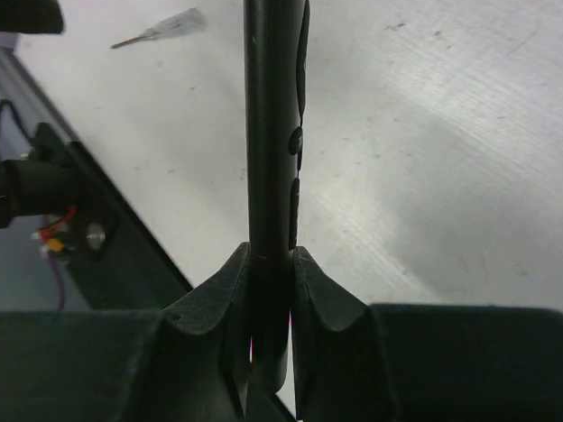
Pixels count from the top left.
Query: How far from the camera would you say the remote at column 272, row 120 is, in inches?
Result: It's about 3.2 inches away.
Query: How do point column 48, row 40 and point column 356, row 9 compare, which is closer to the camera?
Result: Point column 356, row 9.
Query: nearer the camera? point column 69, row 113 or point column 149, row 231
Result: point column 149, row 231
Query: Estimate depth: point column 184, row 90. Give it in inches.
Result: Approximately 12.6 inches.
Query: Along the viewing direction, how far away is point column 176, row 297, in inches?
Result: I'd estimate 13.3 inches.
